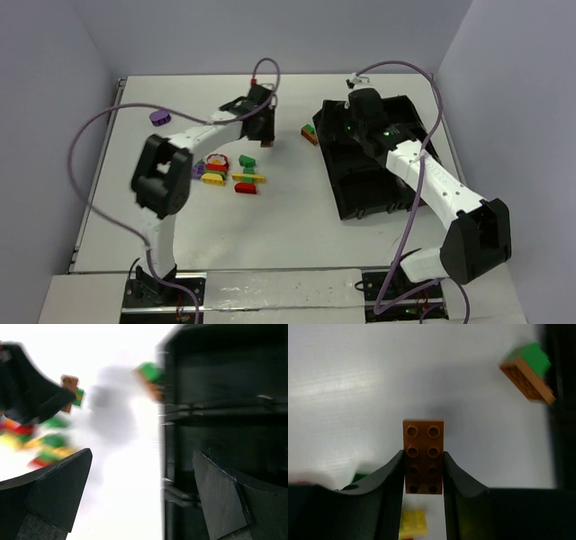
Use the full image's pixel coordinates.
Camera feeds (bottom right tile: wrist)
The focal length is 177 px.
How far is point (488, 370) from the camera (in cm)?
20.3
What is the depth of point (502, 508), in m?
0.032
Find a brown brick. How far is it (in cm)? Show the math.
Location: (423, 434)
Edges: (422, 493), (423, 419)
Span in the image = √((423 − 422)² + (493 − 419)²) = 74 px
Physical span ≈ 6.1 cm
Distance from the camera = focal length × physical span / span in the image = 177 × 6.1 / 74 = 14.6 cm
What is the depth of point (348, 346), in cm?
17.0
